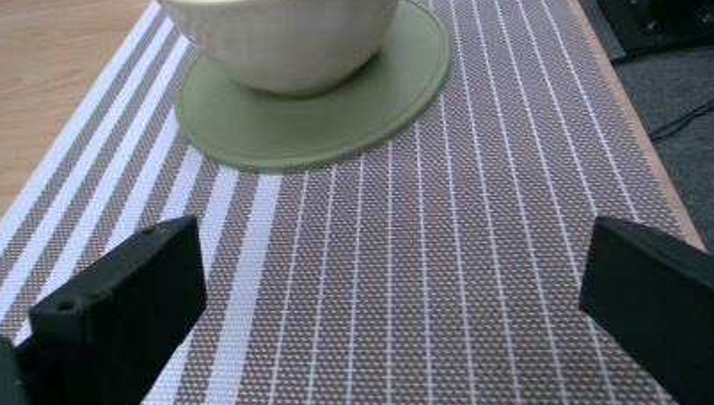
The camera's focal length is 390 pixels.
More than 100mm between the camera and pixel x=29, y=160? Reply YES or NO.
YES.

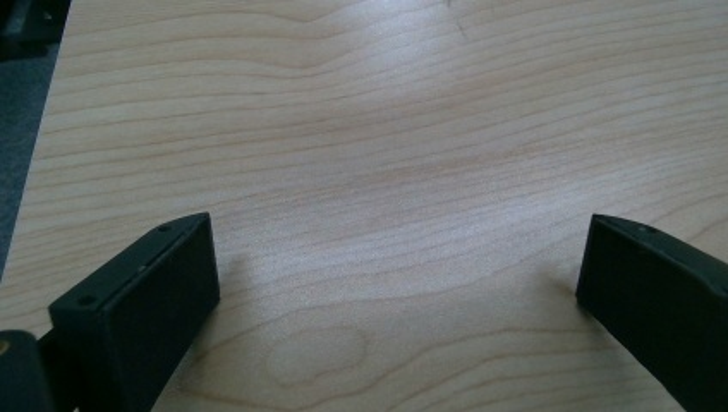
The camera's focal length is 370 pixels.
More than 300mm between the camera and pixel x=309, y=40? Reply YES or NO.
NO.

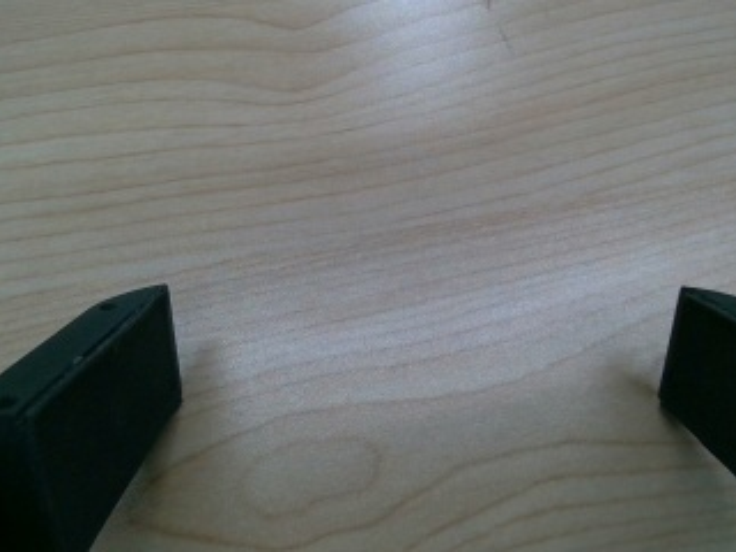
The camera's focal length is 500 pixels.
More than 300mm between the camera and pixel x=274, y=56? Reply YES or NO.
NO.

